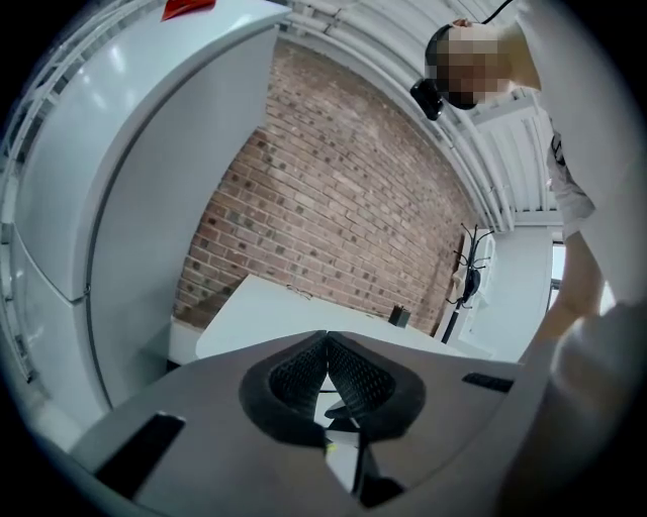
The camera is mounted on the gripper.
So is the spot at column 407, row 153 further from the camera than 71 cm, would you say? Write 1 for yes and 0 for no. 1
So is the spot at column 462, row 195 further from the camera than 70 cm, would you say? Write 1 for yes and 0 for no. 1
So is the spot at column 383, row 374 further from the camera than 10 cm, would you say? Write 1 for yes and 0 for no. 0
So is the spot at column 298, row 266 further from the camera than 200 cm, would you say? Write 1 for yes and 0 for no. 0
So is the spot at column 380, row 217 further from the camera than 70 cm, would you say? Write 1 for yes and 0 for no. 1
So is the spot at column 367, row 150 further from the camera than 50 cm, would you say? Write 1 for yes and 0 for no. 1
